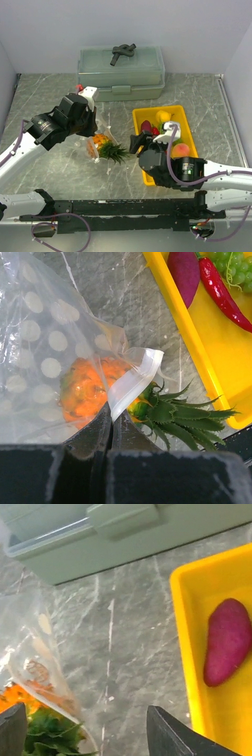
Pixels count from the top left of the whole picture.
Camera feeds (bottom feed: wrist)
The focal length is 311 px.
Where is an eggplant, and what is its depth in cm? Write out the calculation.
Position in the image: (228, 641)
Opposite edges: (226, 680), (234, 599)
Size in pixels = sqrt((234 - 226)**2 + (680 - 599)**2) = 81 px
Real size ~ 9.9 cm
Depth = focal length * real size / size in pixels = 311 * 9.9 / 81 = 38.0 cm
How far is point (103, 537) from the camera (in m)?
0.461
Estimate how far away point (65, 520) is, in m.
0.466
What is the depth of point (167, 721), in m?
0.116
